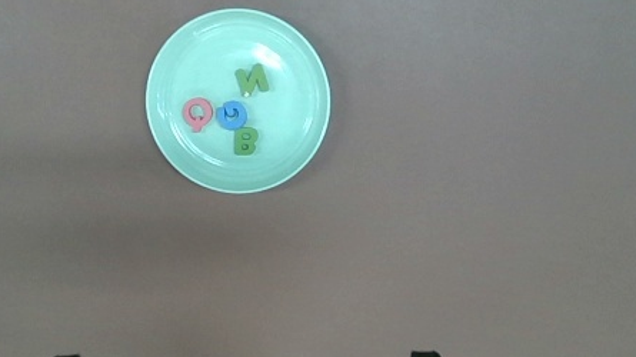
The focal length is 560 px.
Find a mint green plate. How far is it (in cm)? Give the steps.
Location: (237, 83)
Edges: (237, 9), (237, 193)
Size in pixels = 193 - 9 = 184 px
Real size ≈ 19.9 cm
Depth = focal length · real size / size in pixels = 560 · 19.9 / 184 = 60.6 cm
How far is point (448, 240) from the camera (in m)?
0.639
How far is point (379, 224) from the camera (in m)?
0.637
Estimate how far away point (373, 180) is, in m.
0.629
